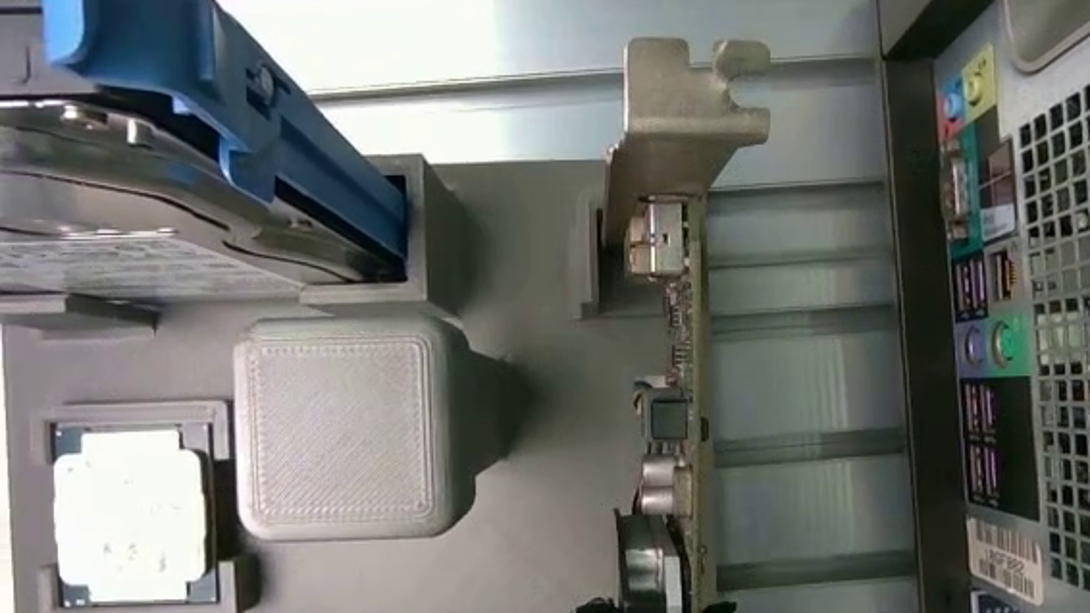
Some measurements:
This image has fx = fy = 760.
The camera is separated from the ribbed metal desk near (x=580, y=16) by twenty-four centimetres.
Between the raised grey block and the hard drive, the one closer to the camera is the raised grey block.
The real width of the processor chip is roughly four centimetres.
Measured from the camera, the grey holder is twenty-four centimetres away.
